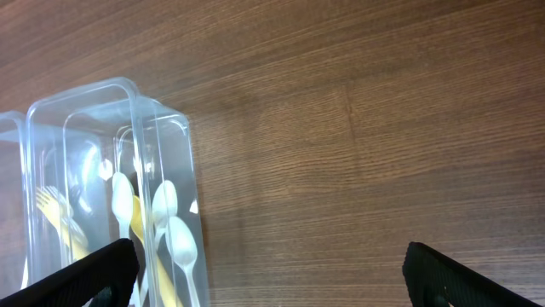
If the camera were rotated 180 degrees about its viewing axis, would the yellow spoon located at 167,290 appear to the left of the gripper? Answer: no
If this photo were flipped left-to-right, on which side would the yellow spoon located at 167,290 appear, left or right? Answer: right
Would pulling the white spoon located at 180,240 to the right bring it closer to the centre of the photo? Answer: yes
